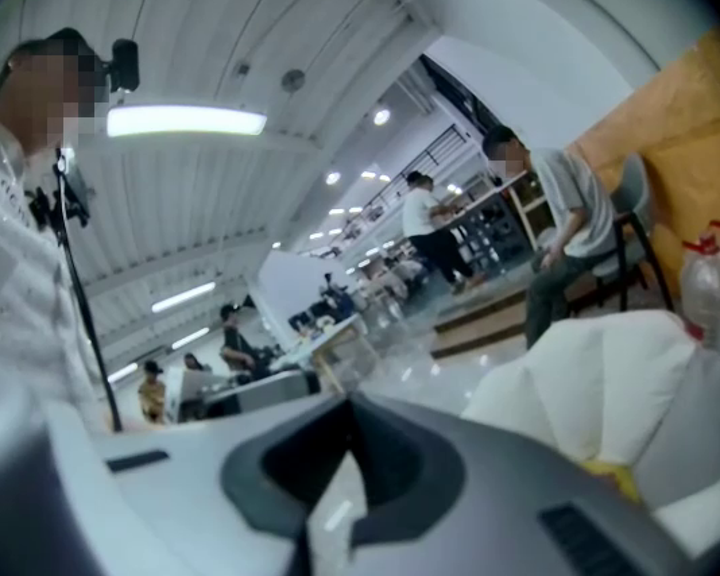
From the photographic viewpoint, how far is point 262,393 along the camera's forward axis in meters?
0.121

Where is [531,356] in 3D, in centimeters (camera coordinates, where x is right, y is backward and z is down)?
(47.8, -45.5, 18.5)

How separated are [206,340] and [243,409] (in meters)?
5.163

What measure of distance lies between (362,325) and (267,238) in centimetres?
240.8

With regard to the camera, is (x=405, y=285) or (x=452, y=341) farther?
(x=405, y=285)

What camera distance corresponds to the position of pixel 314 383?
127 mm

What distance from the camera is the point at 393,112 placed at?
5.296 meters

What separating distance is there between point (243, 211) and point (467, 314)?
121.32 inches

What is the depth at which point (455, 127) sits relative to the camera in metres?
5.234

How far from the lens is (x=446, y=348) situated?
5.377 ft

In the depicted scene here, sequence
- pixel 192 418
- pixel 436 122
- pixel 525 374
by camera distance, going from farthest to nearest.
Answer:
pixel 436 122
pixel 525 374
pixel 192 418

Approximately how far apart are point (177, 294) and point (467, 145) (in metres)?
8.422

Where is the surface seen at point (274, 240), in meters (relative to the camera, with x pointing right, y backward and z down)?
(-1.545, -3.459, -0.869)

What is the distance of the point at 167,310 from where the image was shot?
9.571 ft

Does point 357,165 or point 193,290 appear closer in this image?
point 193,290

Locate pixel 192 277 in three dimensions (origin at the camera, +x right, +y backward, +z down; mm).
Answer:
(-3001, -2978, -218)

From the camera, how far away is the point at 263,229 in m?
3.352

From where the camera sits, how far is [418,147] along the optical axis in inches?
242.75

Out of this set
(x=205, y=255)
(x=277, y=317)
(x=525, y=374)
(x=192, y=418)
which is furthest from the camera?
(x=277, y=317)

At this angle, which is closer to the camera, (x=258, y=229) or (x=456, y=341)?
(x=456, y=341)

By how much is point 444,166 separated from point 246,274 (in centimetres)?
687.8

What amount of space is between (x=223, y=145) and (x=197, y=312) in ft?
13.646

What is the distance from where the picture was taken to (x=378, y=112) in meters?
5.046
